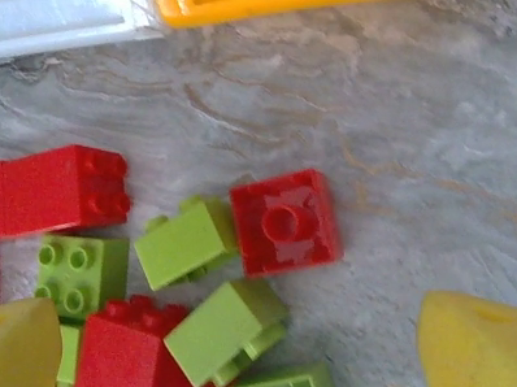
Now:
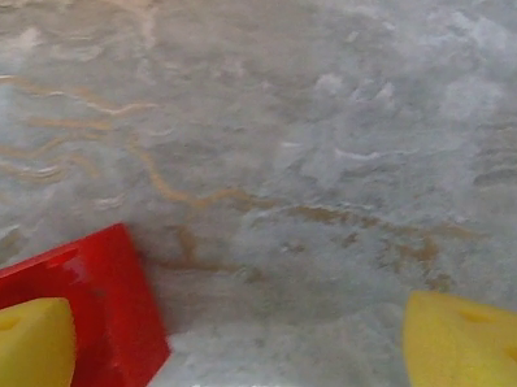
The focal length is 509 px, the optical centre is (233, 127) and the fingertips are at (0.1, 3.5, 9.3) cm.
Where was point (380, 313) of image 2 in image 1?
[482, 251]
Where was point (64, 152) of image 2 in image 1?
[288, 130]
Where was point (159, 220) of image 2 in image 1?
[344, 178]
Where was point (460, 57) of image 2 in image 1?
out of view
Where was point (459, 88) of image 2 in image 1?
out of view
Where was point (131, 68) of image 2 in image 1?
[339, 85]
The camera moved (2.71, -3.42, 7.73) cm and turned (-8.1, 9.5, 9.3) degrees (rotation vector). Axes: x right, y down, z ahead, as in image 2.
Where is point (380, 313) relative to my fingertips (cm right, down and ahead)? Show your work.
Same point in image 1: (482, 251)
Lens distortion: small
Corrected for the turn = (482, 251) rotated by (8.1, -9.5, -9.3) degrees = (391, 140)
Parallax in y = 140 − 313 = -173 px
Pixels from centre = 140 − 127 = 13 px
Depth = (focal length × move down − pixels from centre × move ahead) / parallax = (509 × (-3.42) − 13 × 7.73) / (-173) = (-1740.78 − 100.49) / (-173) = -1841.27 / (-173) = 10.6 cm
Right of the camera = (x − centre x) × depth / focal length = (380 − 233) × 10.6 / 509 = 3.1 cm
Down from the camera = (y − centre y) × depth / focal length = (313 − 127) × 10.6 / 509 = 3.9 cm
Offset = (right, down, depth) − fingertips = (3.1, 3.9, 10.6) − (0.1, 3.5, 9.3) = (3.0, 0.4, 1.3) cm
Would the fingertips close on that exact spot? maybe
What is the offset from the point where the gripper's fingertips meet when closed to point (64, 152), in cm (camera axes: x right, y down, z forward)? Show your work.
Same point in image 1: (288, 130)
Lens distortion: small
Corrected for the turn = (288, 130) rotated by (8.1, -9.5, -9.3) degrees = (198, 56)
Parallax in x = 198 − 64 = 134 px
Pixels from centre = 198 − 233 = -35 px
Depth = (focal length × move right − pixels from centre × move ahead) / parallax = (509 × 2.71 − (-35) × 7.73) / 134 = (1379.39 − (-270.55)) / 134 = 1649.94 / 134 = 12.3 cm
Right of the camera = (x − centre x) × depth / focal length = (64 − 233) × 12.3 / 509 = -4.1 cm
Down from the camera = (y − centre y) × depth / focal length = (152 − 127) × 12.3 / 509 = 0.6 cm
Offset = (right, down, depth) − fingertips = (-4.1, 0.6, 12.3) − (0.1, 3.5, 9.3) = (-4.2, -2.9, 3.0) cm
Would the fingertips close on that exact spot? no
